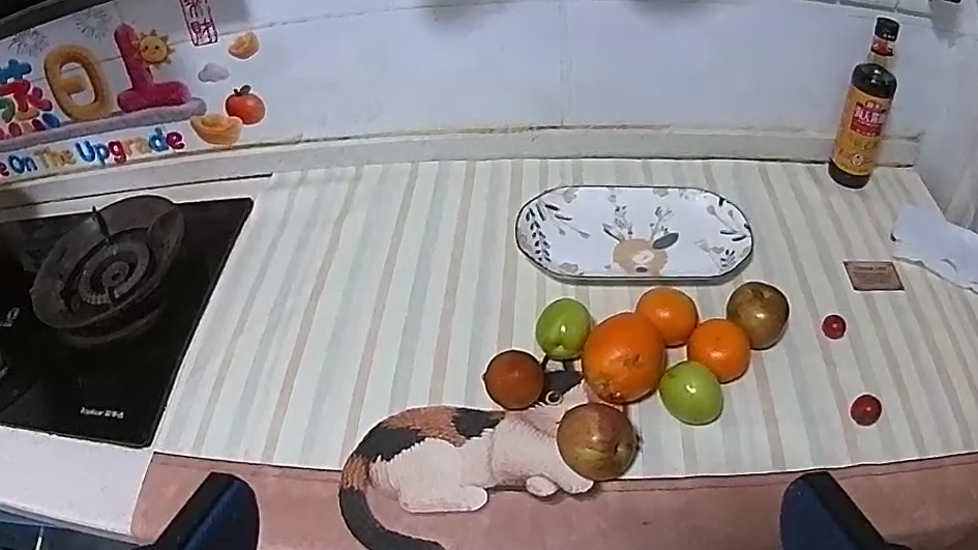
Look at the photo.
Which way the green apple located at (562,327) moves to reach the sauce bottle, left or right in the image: right.
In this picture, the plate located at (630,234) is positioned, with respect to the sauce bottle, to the left.
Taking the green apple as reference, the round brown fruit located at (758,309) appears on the right side in the photo.
